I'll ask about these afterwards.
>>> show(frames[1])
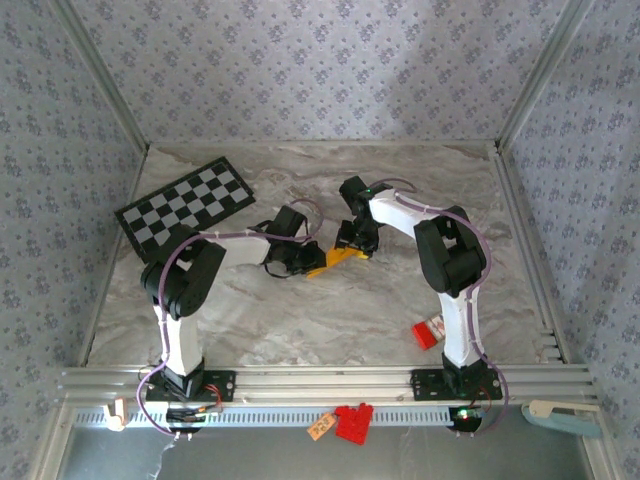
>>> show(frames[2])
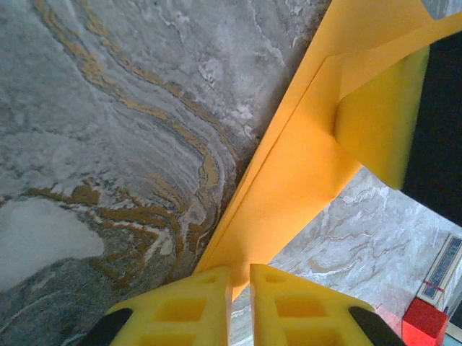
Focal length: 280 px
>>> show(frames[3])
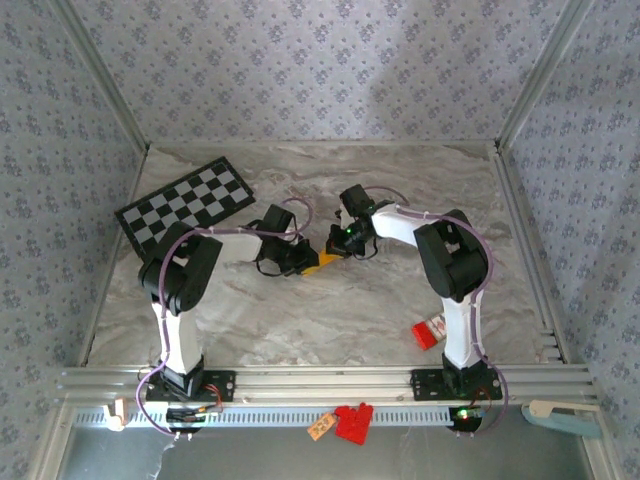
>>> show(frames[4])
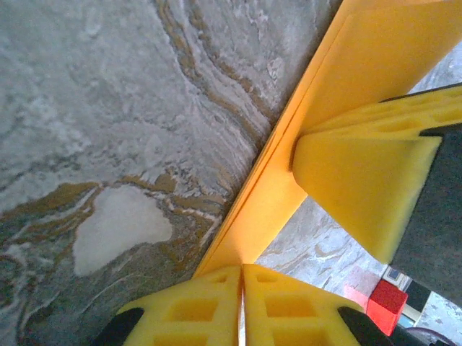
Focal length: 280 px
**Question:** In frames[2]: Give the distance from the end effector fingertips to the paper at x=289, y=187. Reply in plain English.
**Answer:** Close to 3.5 cm.

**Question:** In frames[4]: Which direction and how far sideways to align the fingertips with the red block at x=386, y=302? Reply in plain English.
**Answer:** Should be 16.3 cm right.

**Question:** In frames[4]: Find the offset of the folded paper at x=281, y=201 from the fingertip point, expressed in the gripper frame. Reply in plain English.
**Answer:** You'd move 1.4 cm right, 2.1 cm up and 1.5 cm forward.

